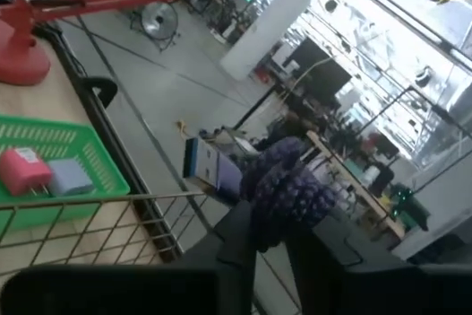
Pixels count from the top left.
<question>Robot, is the red-pink block at (x=21, y=168) under 70 centimetres from your finger tips?</question>
<answer>Yes.</answer>
<question>my fingertips and the light-blue block at (x=69, y=177), less than 16 centimetres apart?</question>
<answer>No.</answer>
